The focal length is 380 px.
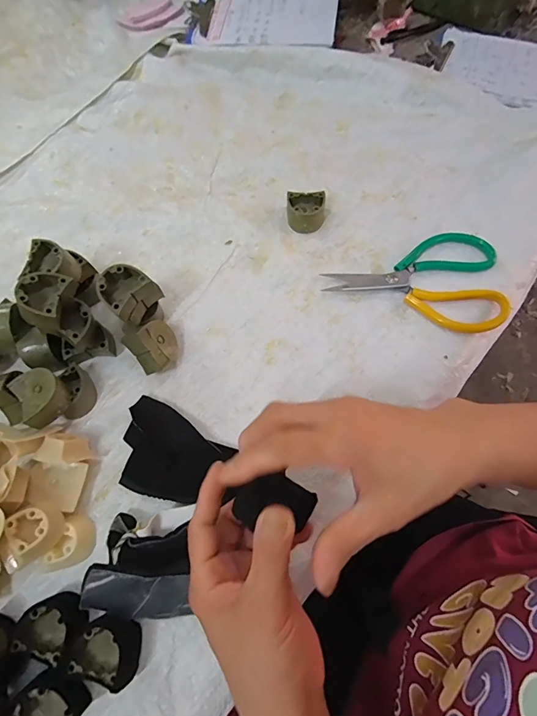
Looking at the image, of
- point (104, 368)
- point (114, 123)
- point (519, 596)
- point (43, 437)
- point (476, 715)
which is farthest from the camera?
point (114, 123)

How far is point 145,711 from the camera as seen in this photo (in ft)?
0.958

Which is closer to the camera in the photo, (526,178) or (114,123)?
(526,178)

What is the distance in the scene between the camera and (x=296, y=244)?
1.478 feet

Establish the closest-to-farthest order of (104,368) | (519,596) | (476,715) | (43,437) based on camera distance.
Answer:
(476,715) < (519,596) < (43,437) < (104,368)

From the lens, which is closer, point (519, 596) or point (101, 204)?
point (519, 596)

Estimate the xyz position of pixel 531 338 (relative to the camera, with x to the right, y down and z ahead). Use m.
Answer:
(0.779, -0.059, 1.136)

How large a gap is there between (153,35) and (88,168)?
280 millimetres

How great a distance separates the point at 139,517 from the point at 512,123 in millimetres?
642

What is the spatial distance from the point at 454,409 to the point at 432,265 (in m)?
0.228

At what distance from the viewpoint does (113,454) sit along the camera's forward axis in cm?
36.8

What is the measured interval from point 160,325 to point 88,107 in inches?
14.92

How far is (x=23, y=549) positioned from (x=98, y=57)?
2.267 ft

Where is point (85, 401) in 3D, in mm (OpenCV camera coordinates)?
(-184, 44, 386)

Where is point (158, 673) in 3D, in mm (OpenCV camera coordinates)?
(-86, 246, 300)

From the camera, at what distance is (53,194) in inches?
18.93

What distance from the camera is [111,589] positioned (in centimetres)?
29.5

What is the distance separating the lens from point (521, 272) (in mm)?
430

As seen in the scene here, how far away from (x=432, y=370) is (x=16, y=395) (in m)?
0.396

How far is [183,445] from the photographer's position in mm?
359

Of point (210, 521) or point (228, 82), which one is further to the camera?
point (228, 82)

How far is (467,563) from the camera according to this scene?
0.352 meters

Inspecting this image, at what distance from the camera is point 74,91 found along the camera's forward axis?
0.560 m
